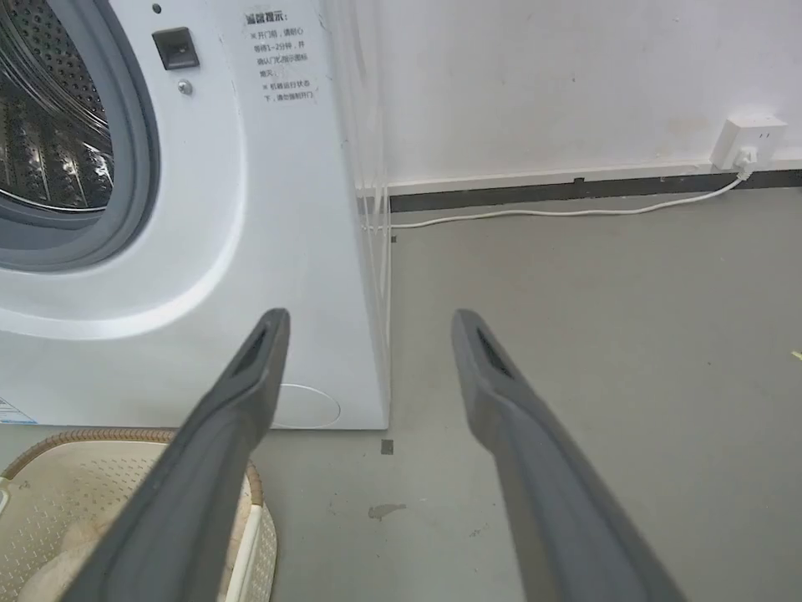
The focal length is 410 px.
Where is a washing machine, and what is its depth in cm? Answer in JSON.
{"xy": [124, 122], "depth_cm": 27.8}
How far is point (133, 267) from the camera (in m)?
0.38
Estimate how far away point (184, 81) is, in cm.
25.8
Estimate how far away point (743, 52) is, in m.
0.65
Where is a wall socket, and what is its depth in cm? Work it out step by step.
Pixel: (756, 130)
Edge pixels: (717, 142), (779, 142)
Size in pixels = 779 - 717 = 62 px
True size ≈ 11.2 cm
Depth = focal length * true size / size in pixels = 410 * 11.2 / 62 = 74.1 cm
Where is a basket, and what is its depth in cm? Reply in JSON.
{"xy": [80, 471], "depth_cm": 47.5}
